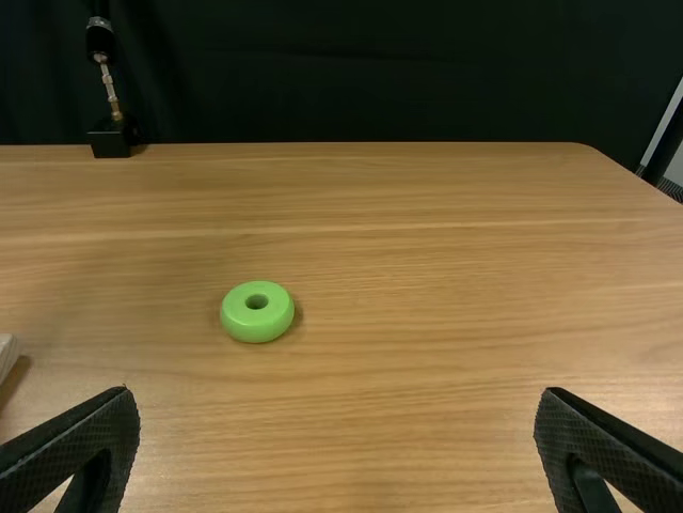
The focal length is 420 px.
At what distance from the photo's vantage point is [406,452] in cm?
23.5

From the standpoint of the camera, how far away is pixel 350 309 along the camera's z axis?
1.072ft

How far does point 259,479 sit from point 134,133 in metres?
0.517

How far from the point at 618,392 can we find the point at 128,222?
43.9cm

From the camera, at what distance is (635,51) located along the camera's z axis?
66.1cm

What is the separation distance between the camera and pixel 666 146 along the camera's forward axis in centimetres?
73.3

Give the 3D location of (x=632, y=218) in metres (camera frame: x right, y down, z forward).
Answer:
(0.331, -0.044, 0.455)

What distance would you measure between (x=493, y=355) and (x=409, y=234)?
0.156 meters

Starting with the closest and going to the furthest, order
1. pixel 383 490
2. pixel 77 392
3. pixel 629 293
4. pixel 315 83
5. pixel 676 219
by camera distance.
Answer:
pixel 383 490 → pixel 77 392 → pixel 629 293 → pixel 676 219 → pixel 315 83

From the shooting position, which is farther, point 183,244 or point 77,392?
point 183,244

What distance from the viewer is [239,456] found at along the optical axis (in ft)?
0.754

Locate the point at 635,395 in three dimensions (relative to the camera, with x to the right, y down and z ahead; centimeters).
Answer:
(19.8, 9.1, 27.0)

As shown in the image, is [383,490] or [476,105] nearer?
[383,490]

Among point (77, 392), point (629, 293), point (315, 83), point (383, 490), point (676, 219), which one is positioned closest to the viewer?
point (383, 490)

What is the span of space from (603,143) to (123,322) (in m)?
0.827

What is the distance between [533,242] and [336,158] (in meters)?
0.270

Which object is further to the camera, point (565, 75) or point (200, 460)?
point (565, 75)

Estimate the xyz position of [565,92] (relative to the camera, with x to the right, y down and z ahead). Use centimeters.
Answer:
(38.9, -28.0, 69.2)

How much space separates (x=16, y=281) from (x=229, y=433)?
0.241 m

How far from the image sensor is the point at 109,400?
0.085 metres

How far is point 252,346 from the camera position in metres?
0.293

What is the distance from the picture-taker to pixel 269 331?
0.288 m

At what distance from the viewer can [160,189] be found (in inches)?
18.58
